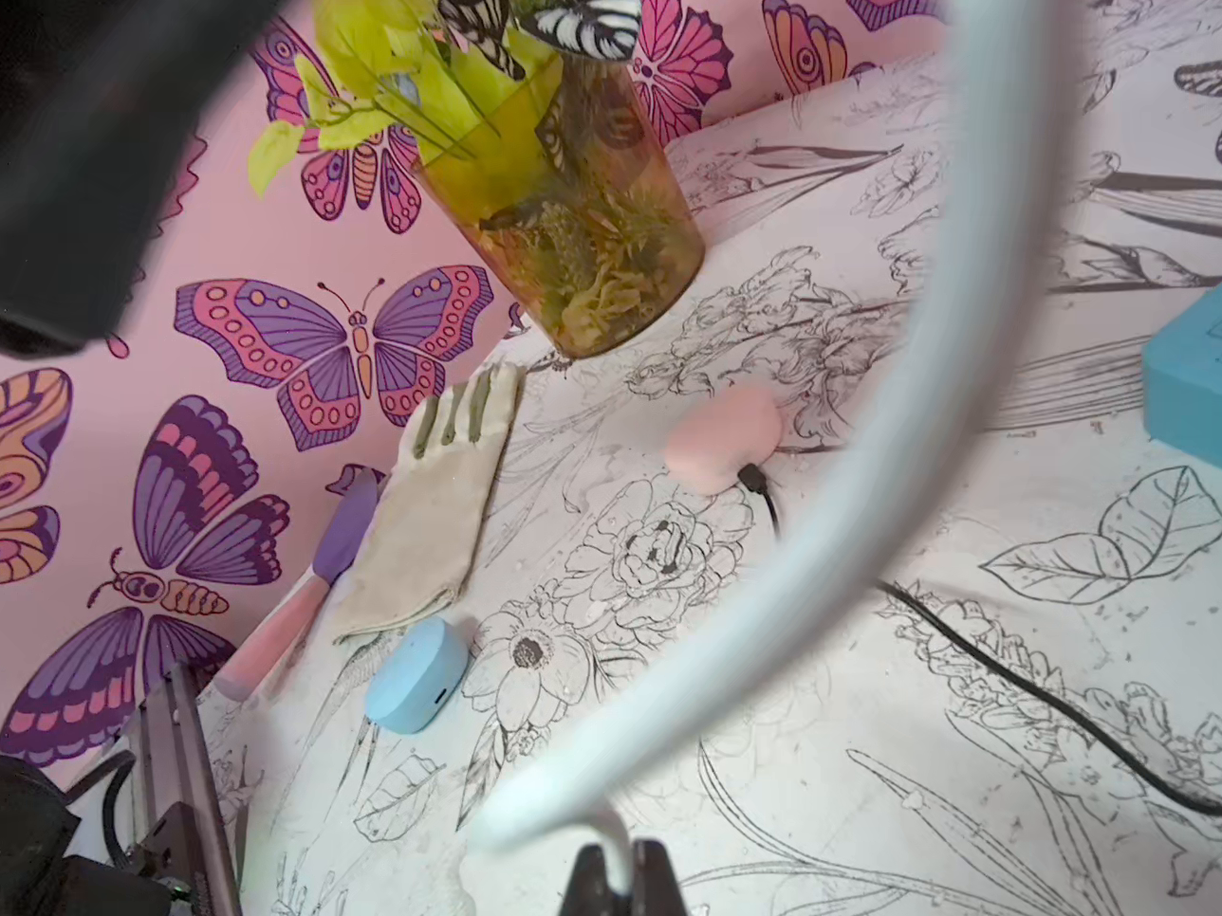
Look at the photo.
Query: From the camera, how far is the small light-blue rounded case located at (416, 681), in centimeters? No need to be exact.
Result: 33 centimeters
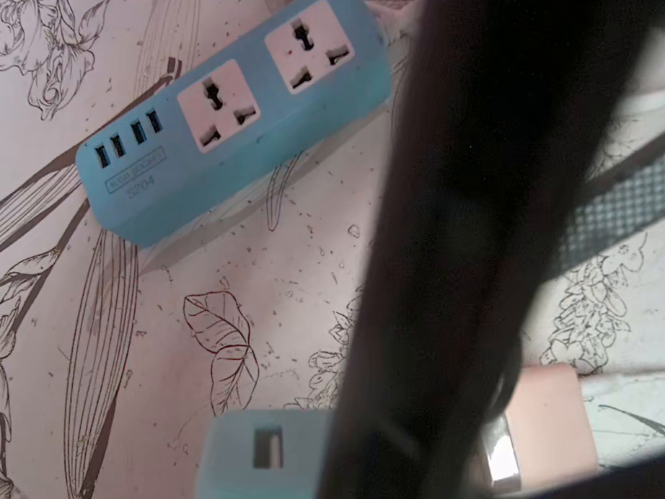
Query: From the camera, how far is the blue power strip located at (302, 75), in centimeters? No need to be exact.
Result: 22 centimeters
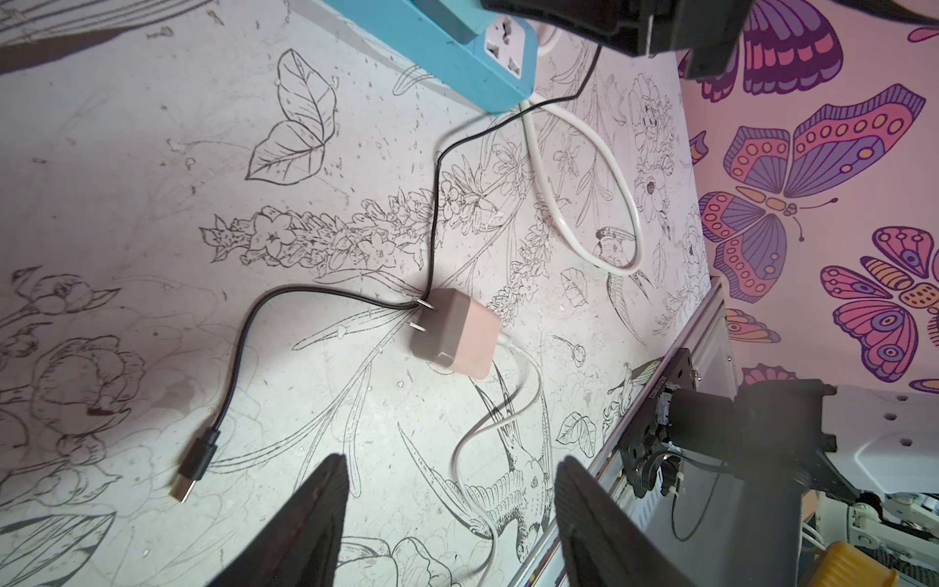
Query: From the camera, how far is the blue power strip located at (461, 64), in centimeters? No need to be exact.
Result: 20 centimeters
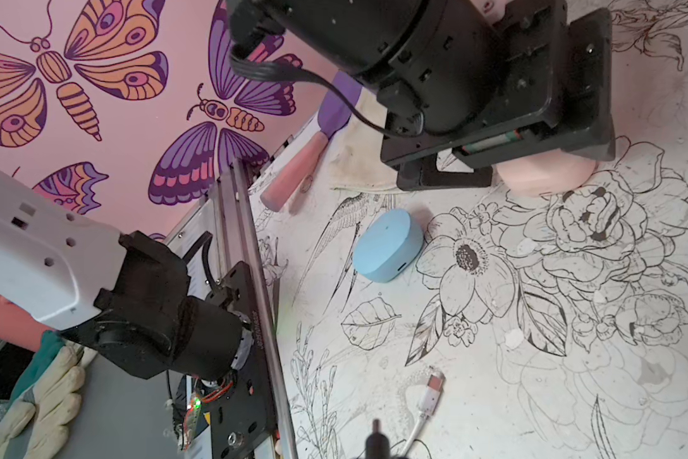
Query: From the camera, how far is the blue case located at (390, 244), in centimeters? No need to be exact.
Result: 32 centimeters
